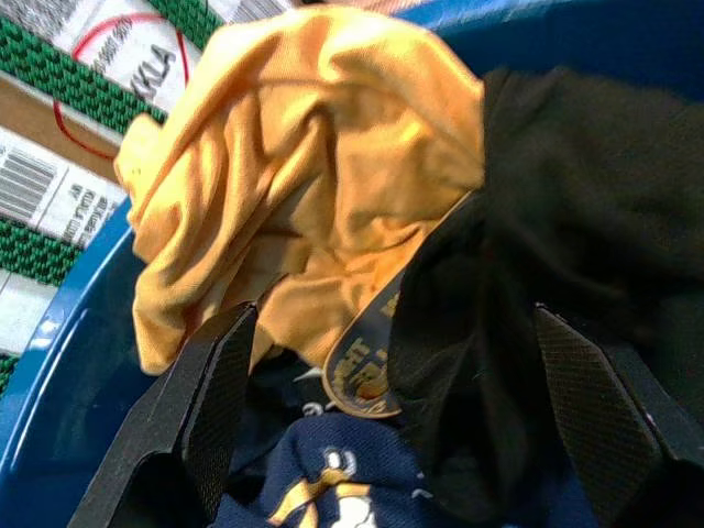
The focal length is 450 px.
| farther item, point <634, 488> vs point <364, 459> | Point <364, 459>. |
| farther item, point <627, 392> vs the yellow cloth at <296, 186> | The yellow cloth at <296, 186>. |
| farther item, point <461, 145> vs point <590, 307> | Point <461, 145>. |
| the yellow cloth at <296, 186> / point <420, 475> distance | 0.098 metres. |
